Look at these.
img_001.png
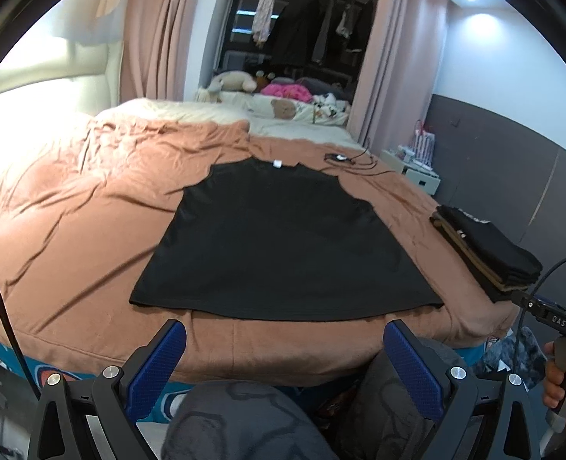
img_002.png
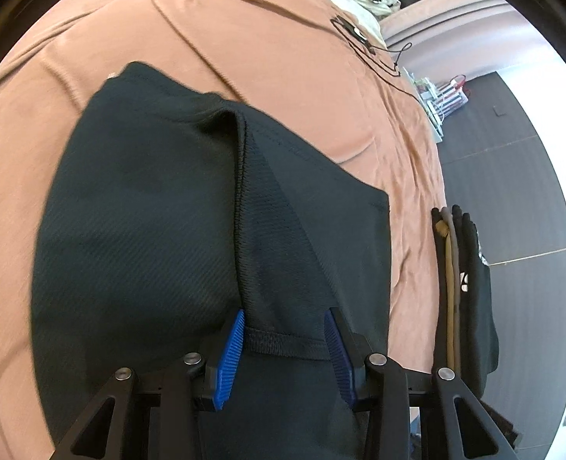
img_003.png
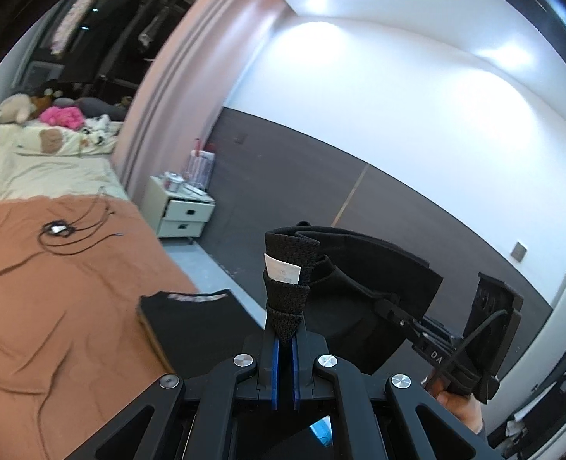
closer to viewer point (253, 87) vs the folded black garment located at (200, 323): the folded black garment located at (200, 323)
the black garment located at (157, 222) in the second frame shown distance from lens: 96 millimetres
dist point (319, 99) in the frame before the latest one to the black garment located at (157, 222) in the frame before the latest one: 214 millimetres
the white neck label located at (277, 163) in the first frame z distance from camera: 763 millimetres
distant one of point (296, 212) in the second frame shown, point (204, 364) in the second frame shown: point (296, 212) in the second frame shown
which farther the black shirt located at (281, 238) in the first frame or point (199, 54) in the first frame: point (199, 54) in the first frame
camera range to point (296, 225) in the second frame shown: 139 millimetres
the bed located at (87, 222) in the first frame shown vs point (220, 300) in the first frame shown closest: point (220, 300) in the first frame shown
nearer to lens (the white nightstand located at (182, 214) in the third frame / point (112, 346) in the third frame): point (112, 346) in the third frame
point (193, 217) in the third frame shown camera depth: 1612 millimetres
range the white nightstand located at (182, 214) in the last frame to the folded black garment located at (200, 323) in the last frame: 1182 millimetres
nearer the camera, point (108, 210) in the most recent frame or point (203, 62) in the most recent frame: point (108, 210) in the most recent frame
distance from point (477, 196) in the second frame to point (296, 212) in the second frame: 1455 millimetres
